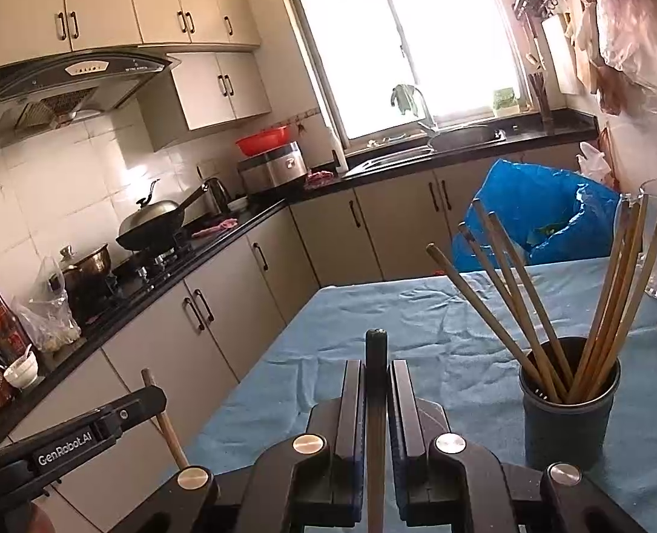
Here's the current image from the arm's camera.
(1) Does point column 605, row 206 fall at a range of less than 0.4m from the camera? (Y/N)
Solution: N.
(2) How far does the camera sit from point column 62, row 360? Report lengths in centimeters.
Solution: 78.7cm.
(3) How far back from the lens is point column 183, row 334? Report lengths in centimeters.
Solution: 117.0cm.
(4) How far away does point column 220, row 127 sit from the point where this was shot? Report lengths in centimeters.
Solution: 194.5cm.
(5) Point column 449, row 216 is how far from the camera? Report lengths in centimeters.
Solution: 151.4cm.
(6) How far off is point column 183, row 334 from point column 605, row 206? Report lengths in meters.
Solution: 1.247m.
